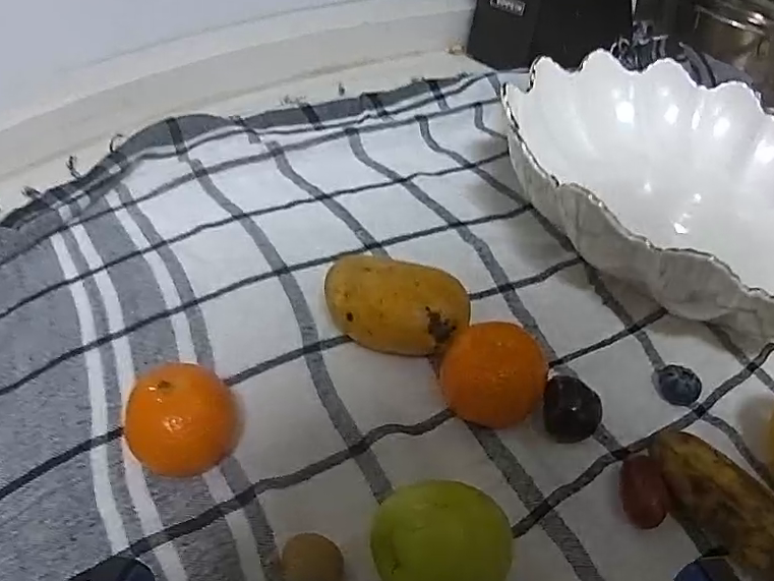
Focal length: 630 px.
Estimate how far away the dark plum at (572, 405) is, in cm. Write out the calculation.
True span ≈ 2.8 cm
Endpoints: (572, 375), (572, 442)
Apparent span = 442 − 375 = 67 px
Depth = focal length × true span / apparent span = 630 × 2.8 / 67 = 26.3 cm
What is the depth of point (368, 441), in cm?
26.4
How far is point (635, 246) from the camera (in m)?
0.271
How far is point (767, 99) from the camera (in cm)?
55.8
